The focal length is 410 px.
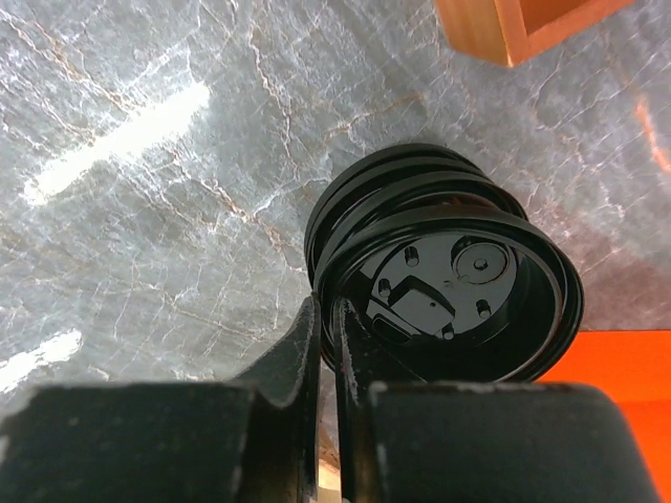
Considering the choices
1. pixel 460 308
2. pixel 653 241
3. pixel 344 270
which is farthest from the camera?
pixel 653 241

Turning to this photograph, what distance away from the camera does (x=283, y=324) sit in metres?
0.116

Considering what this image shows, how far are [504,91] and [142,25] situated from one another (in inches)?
5.78

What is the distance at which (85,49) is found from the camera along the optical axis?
5.71 inches

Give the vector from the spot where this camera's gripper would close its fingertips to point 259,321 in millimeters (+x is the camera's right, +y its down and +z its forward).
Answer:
(-39, 17, 76)

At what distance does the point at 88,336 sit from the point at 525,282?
0.211 meters

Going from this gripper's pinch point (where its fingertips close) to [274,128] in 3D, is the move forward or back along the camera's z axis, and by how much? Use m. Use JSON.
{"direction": "forward", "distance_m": 0.022}

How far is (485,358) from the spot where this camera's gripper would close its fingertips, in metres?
0.063

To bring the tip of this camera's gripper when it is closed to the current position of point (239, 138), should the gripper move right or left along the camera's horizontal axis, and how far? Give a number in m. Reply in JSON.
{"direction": "left", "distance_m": 0.037}

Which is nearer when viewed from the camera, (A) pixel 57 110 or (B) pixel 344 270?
(B) pixel 344 270

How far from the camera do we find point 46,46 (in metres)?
0.143

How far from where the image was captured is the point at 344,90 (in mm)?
167

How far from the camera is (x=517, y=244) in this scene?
0.125m

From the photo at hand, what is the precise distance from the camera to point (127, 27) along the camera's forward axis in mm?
144

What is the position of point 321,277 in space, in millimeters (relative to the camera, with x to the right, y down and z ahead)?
(-4, 8, 139)

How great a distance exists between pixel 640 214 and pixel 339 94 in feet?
0.608

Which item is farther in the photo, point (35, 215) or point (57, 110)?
point (35, 215)

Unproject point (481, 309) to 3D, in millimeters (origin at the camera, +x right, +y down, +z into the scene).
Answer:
(55, 21, 152)

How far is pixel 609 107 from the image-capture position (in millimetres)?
190

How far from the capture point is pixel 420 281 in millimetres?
147

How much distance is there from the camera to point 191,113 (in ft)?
0.533

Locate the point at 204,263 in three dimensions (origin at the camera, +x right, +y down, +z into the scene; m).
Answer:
(-0.063, 0.005, 0.200)

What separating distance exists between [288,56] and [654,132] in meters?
0.182

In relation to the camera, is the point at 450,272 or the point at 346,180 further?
the point at 346,180

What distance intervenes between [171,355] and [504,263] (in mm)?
182

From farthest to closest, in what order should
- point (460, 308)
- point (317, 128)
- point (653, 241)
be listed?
point (653, 241) → point (317, 128) → point (460, 308)

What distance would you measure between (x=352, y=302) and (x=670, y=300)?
9.98 inches
